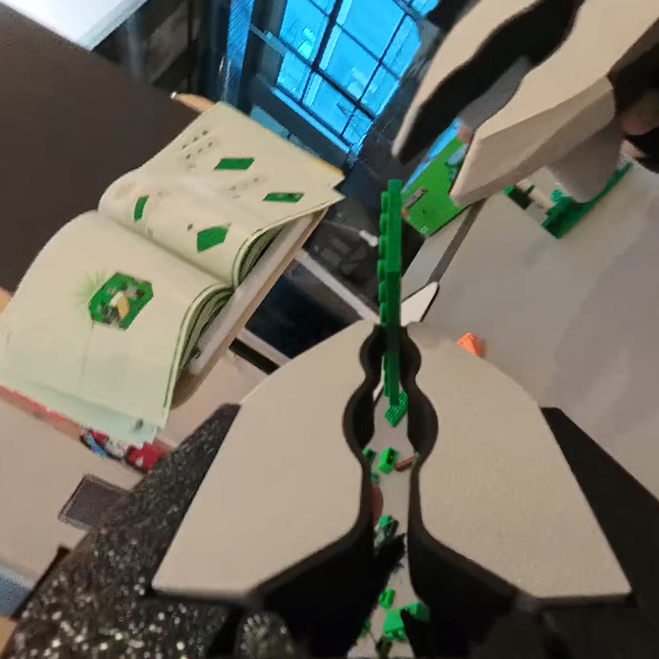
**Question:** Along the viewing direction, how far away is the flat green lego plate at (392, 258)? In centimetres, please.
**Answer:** about 11.3 cm

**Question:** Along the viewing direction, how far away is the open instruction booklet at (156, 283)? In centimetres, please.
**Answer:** about 47.1 cm

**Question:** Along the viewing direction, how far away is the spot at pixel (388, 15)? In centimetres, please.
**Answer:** about 484.4 cm

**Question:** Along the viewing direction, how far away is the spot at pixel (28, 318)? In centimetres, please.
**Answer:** about 49.7 cm

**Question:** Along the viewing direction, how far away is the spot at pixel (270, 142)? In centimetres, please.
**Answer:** about 59.4 cm

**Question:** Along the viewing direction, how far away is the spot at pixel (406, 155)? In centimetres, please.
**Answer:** about 19.9 cm

